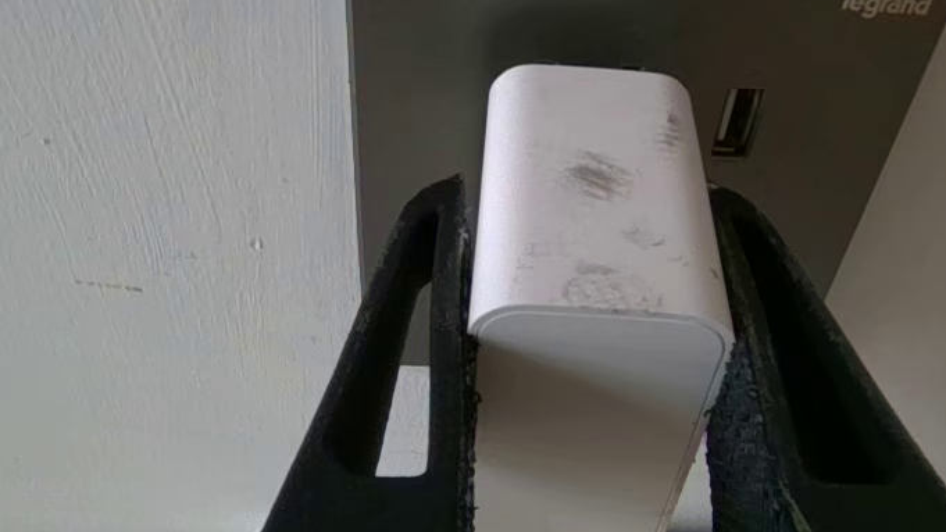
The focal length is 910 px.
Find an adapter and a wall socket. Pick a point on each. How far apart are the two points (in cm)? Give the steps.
Adapter: at (589, 218), depth ≈ 10.7 cm
Wall socket: at (792, 53), depth ≈ 13.5 cm
Offset in the image plane ≈ 4.2 cm
Depth offset = 13.5 − 10.7 = 2.8 cm
Straight-line distance = √(offset in the image plane² + depth offset²) = √(4.2² + 2.8²) = 5.0 cm
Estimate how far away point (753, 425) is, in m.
0.091
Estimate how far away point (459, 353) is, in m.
0.098
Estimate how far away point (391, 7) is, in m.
0.130
